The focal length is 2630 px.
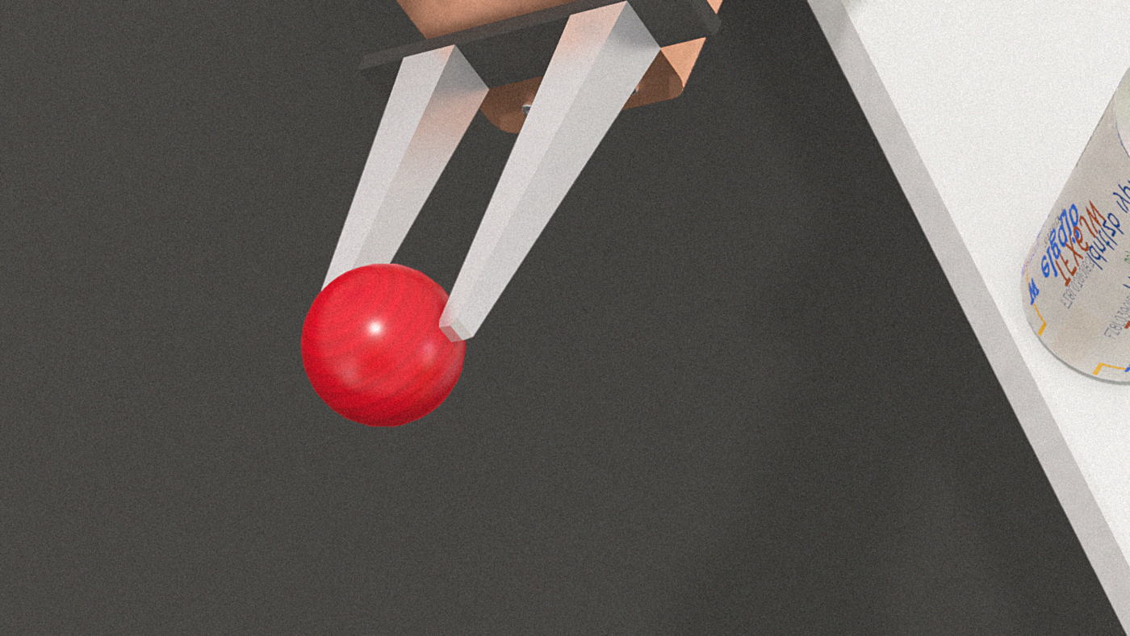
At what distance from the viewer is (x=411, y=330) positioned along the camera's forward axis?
0.621m

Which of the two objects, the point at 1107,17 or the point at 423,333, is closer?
the point at 423,333

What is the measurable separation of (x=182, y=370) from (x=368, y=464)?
0.123 meters

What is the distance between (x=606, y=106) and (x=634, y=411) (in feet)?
2.938

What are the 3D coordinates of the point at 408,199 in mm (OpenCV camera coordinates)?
(-41, -31, 684)

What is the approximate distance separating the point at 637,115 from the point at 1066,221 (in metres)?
0.805

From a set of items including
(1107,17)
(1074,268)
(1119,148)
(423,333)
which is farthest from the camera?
(1107,17)

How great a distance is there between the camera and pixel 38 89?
161.2 centimetres

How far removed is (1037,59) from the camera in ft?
3.160

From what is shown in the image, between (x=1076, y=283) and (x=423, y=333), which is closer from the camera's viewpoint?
(x=423, y=333)

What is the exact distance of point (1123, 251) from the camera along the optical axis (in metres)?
0.835

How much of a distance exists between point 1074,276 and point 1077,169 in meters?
0.037

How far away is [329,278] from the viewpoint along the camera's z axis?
0.666 m

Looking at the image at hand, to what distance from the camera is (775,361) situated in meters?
1.579

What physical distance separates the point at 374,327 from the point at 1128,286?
0.321m

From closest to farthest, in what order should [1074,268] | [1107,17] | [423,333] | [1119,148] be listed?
1. [423,333]
2. [1119,148]
3. [1074,268]
4. [1107,17]

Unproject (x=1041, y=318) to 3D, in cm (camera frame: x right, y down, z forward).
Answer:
(16.3, 0.0, 89.6)

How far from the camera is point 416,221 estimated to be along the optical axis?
5.242ft

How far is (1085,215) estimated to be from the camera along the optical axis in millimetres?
844

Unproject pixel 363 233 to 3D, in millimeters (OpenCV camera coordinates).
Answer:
(-51, -22, 671)

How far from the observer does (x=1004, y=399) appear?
158.4cm

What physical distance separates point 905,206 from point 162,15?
1.575ft

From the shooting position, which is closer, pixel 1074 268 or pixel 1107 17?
pixel 1074 268
